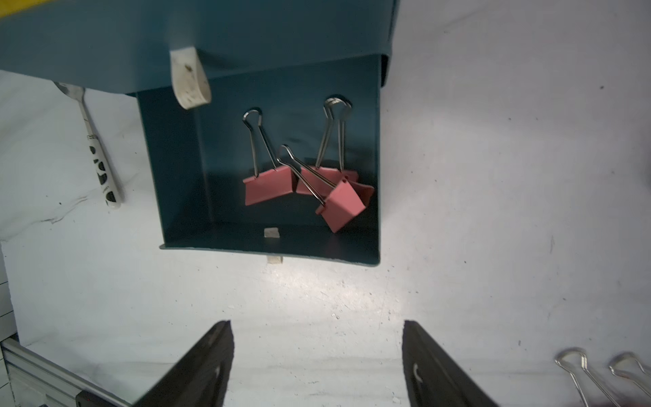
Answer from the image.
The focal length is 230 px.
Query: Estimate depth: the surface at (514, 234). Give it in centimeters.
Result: The depth is 18.1 cm.
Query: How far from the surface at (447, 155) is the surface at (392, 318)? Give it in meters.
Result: About 0.148 m.
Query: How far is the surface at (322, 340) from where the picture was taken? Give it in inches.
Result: 9.7 in.
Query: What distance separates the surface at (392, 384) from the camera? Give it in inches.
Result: The depth is 9.2 in.
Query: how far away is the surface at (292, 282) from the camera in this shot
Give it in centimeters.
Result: It's about 24.2 cm away.
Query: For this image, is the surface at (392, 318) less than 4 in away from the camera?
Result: No.
